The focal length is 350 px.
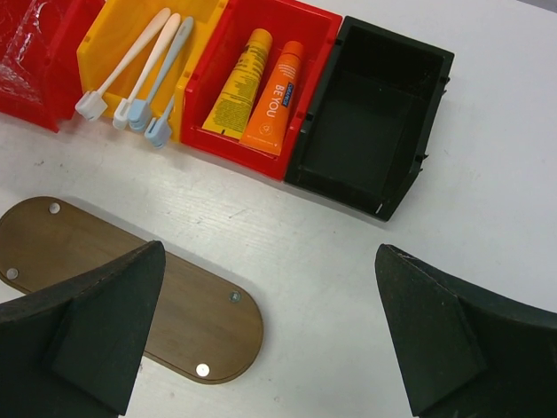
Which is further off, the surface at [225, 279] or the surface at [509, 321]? surface at [225, 279]
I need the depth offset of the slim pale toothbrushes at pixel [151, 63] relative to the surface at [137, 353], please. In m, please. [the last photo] 0.278
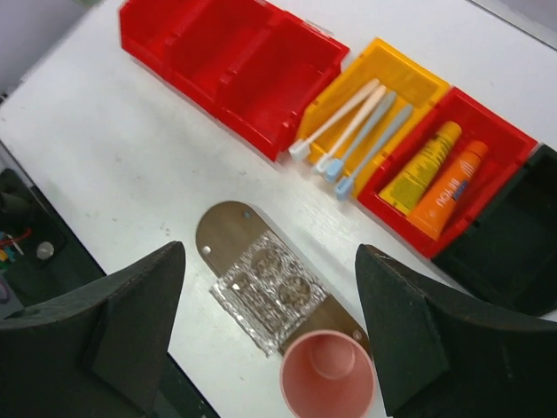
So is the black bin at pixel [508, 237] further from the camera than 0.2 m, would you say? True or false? true
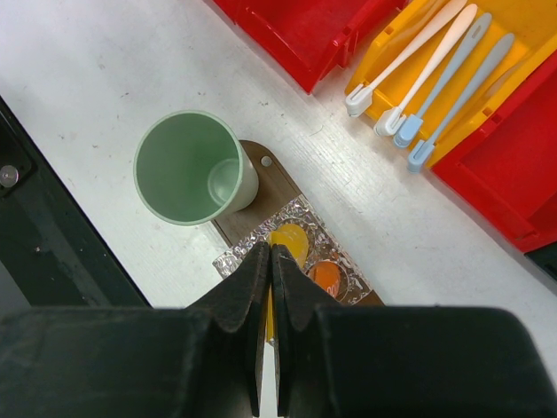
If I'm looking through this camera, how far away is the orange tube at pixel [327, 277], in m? 0.289
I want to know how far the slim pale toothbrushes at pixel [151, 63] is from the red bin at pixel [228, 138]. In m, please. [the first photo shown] 0.135
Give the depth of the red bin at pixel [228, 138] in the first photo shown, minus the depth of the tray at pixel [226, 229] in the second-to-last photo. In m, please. -0.134
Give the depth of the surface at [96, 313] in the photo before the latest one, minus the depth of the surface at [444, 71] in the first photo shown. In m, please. -0.274
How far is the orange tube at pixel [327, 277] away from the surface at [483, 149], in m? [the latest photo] 0.229
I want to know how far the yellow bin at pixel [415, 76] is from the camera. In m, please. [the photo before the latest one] 0.458
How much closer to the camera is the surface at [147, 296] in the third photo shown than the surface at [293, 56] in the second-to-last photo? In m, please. 0.132
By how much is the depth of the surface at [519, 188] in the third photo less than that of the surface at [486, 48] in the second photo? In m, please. 0.155
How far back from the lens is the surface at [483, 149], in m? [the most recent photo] 0.370
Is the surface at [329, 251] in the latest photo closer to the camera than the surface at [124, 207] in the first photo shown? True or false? true
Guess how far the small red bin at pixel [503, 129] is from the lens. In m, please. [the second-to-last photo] 0.417
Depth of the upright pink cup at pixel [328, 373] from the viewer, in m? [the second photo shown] 0.395
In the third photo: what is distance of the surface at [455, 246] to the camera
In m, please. 0.375
